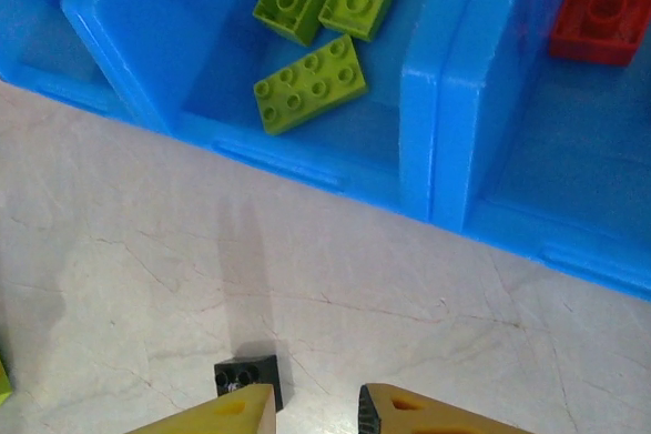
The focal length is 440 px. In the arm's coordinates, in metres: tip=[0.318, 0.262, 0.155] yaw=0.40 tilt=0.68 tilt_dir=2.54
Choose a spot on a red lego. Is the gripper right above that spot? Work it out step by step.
Red lego: pixel (606, 13)
Spot straight below the gripper: (429, 336)
Gap right in the picture ≈ 0.082 m
Gap up in the picture ≈ 0.137 m
Picture right, in the arm's axes = (cos(yaw), sin(yaw)) = (cos(0.40), sin(0.40)) = (0.921, 0.389)
Picture up, in the arm's axes = (-sin(yaw), cos(yaw)) = (-0.389, 0.921)
Move = gap right × picture right + gap up × picture up = 0.082 × (0.921, 0.389) + 0.137 × (-0.389, 0.921) = (0.022, 0.158) m
New position = tip + move = (0.318, 0.262) + (0.022, 0.158) = (0.340, 0.420) m
Distance to move = √(0.022² + 0.158²) = 0.160 m
Lined up (within 0.02 m)? 0.160 ≥ 0.02, so no
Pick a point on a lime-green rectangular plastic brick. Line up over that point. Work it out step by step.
Lime-green rectangular plastic brick: pixel (327, 78)
Spot straight below the gripper: (429, 336)
Gap right in the picture ≈ -0.045 m
Gap up in the picture ≈ 0.140 m
Picture right, in the arm's axes = (cos(yaw), sin(yaw)) = (cos(0.40), sin(0.40)) = (0.921, 0.389)
Picture up, in the arm's axes = (-sin(yaw), cos(yaw)) = (-0.389, 0.921)
Move = gap right × picture right + gap up × picture up = -0.045 × (0.921, 0.389) + 0.140 × (-0.389, 0.921) = (-0.096, 0.111) m
New position = tip + move = (0.318, 0.262) + (-0.096, 0.111) = (0.222, 0.373) m
Distance to move = √((-0.096)² + 0.111²) = 0.147 m
Already lined up (within 0.02 m)? 0.147 ≥ 0.02, so no
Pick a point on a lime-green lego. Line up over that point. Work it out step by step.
Lime-green lego: pixel (358, 0)
Spot straight below the gripper: (429, 336)
Gap right in the picture ≈ -0.026 m
Gap up in the picture ≈ 0.179 m
Picture right, in the arm's axes = (cos(yaw), sin(yaw)) = (cos(0.40), sin(0.40)) = (0.921, 0.389)
Picture up, in the arm's axes = (-sin(yaw), cos(yaw)) = (-0.389, 0.921)
Move = gap right × picture right + gap up × picture up = -0.026 × (0.921, 0.389) + 0.179 × (-0.389, 0.921) = (-0.094, 0.155) m
New position = tip + move = (0.318, 0.262) + (-0.094, 0.155) = (0.224, 0.417) m
Distance to move = √((-0.094)² + 0.155²) = 0.181 m
Already lined up (within 0.02 m)? 0.181 ≥ 0.02, so no
